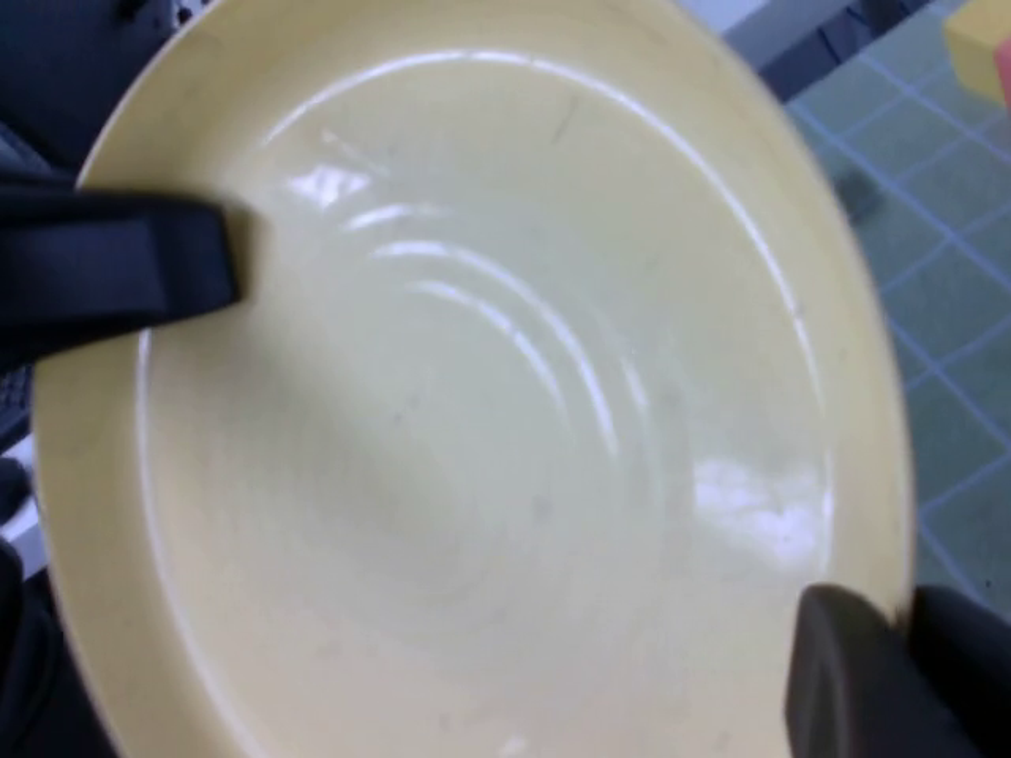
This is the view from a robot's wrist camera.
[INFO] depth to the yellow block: 412 millimetres
